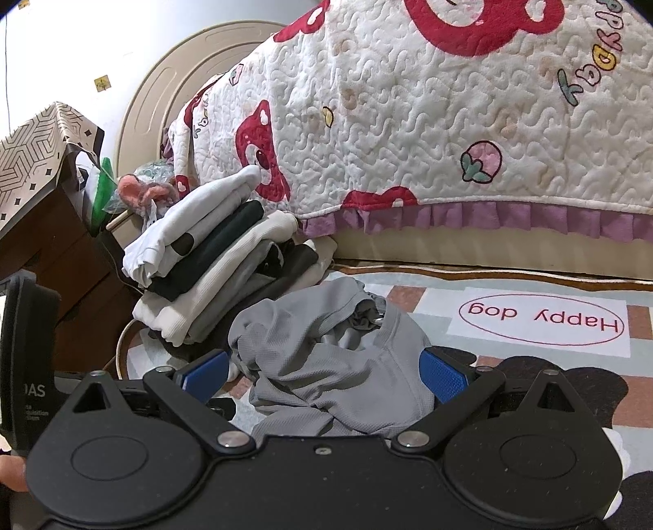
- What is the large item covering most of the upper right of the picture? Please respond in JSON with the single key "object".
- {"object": "quilted bed cover"}
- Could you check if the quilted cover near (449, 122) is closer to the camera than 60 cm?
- yep
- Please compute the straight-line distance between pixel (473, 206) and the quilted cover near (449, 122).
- approximately 14.1 cm
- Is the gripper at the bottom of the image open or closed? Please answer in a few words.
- The gripper is open.
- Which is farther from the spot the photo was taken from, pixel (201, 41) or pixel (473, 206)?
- pixel (201, 41)
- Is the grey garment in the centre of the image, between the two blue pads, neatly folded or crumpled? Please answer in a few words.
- It is crumpled.
